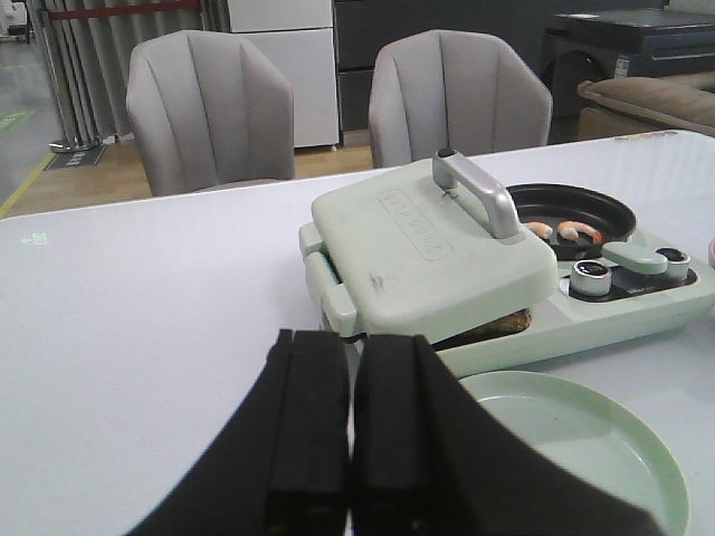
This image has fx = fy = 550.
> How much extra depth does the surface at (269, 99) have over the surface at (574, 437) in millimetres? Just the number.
1277
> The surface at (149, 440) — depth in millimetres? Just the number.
445
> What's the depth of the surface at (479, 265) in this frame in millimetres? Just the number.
444
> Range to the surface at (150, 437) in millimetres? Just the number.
448
